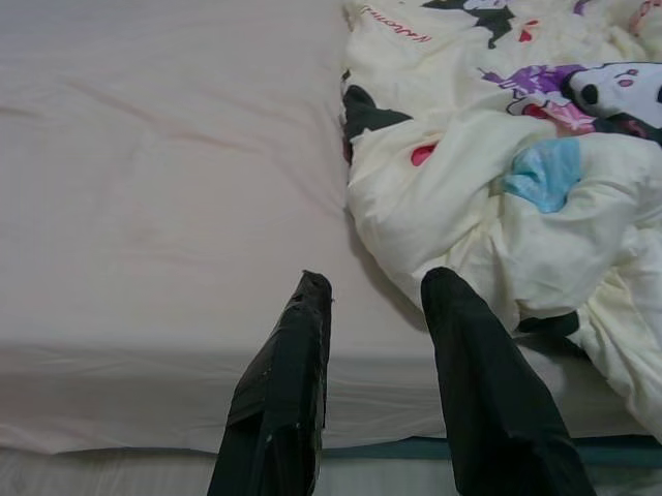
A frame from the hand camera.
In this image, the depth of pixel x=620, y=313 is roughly 0.34 m.
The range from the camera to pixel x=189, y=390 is 0.45 m.
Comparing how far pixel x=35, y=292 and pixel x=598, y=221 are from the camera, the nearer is pixel x=598, y=221.
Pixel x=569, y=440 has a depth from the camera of 0.06 m.
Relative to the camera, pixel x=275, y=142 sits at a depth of 0.57 m.
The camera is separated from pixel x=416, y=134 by 0.47 m.
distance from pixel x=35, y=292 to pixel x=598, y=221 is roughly 0.52 m
